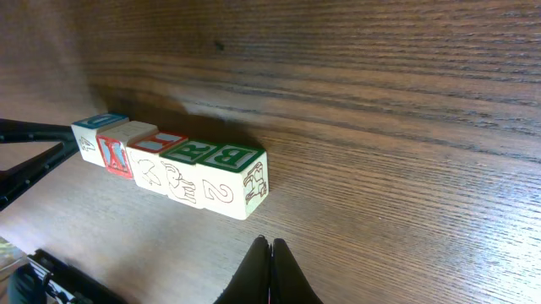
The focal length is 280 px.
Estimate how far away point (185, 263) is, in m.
0.265
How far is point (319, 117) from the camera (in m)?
0.137
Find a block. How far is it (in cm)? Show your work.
Position in the image: (98, 123)
Edges: (82, 156), (104, 114)
Span in the image = √((104 − 82)² + (156 − 114)²) = 47 px
Actual span ≈ 3.7 cm
Depth = focal length × actual span / span in the image = 280 × 3.7 / 47 = 22.0 cm
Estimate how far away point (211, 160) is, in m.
0.152
